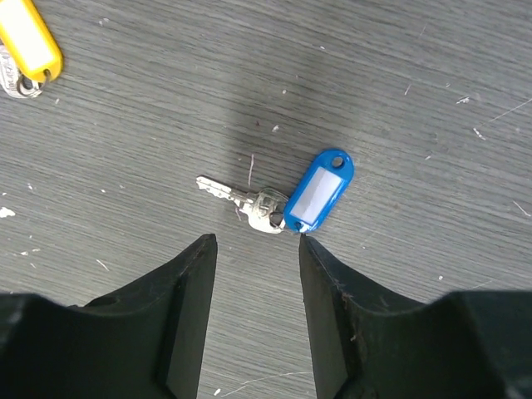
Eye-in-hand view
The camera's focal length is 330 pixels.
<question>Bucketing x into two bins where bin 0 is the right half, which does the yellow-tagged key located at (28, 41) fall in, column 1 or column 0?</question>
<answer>column 1</answer>
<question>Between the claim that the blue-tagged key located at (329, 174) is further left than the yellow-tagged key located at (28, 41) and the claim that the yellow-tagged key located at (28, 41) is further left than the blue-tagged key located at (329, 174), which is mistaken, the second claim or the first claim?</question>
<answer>the first claim</answer>
